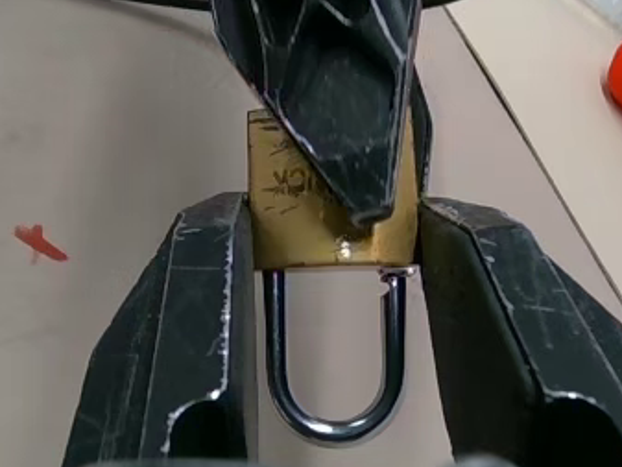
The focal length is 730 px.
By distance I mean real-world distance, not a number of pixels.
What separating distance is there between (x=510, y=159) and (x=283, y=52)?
250 millimetres

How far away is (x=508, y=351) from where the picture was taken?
6.9 centimetres

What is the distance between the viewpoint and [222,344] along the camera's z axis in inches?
2.64

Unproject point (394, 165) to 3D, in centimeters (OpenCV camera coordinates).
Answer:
(1.1, -0.9, 9.4)

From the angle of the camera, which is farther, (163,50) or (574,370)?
(163,50)

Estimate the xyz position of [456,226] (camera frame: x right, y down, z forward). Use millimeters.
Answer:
(18, -1, 89)

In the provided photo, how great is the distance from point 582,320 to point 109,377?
45 mm

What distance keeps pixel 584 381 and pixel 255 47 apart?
5.7cm

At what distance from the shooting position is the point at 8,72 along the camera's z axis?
225 millimetres

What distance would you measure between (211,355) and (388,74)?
46 millimetres

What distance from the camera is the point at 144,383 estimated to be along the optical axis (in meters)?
0.06

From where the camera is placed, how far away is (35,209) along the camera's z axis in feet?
0.68

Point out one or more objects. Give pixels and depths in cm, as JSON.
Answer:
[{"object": "padlock", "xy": [325, 218], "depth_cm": 10.1}]

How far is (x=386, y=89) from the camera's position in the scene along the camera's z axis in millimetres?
94

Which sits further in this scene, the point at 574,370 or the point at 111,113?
the point at 111,113

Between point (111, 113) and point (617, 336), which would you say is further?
point (111, 113)

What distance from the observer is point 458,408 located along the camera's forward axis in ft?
0.28

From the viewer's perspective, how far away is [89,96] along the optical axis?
23.5cm
